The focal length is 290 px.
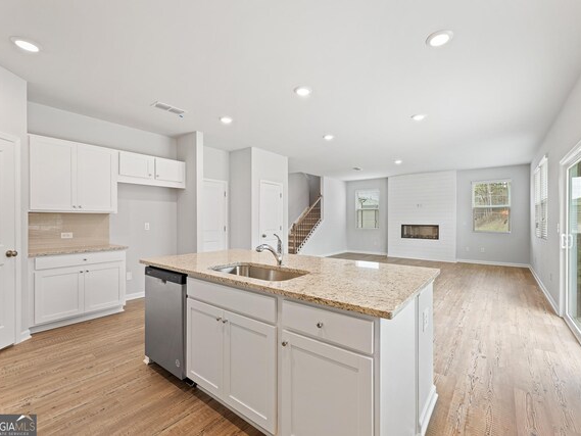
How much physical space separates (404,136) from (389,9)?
3145 mm

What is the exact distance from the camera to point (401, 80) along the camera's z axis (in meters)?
2.87

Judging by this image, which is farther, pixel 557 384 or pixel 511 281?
pixel 511 281

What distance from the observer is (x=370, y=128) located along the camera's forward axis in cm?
440

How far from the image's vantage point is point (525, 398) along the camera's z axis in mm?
2053

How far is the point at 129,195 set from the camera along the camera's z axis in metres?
4.47

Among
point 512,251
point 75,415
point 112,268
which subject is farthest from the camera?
point 512,251

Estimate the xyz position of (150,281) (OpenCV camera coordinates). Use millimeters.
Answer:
(-1165, 529, 2493)

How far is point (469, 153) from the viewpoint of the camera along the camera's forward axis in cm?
606

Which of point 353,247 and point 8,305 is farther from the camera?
point 353,247

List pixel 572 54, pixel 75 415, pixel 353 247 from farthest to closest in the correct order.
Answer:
1. pixel 353 247
2. pixel 572 54
3. pixel 75 415

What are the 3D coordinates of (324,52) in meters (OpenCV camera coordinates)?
(0.28, -1.37, 2.43)

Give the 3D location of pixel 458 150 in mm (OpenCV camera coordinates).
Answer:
(3367, -1345, 5790)

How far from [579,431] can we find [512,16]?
2671 millimetres

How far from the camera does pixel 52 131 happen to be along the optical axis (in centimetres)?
376

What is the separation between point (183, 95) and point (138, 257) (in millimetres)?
2631

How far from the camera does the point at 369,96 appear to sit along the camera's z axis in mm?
3270

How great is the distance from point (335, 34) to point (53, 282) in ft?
12.6

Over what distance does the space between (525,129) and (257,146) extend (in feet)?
14.2

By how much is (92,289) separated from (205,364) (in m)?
2.49

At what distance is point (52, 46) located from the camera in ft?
7.95

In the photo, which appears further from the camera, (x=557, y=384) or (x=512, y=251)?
(x=512, y=251)

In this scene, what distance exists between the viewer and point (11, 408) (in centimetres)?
203
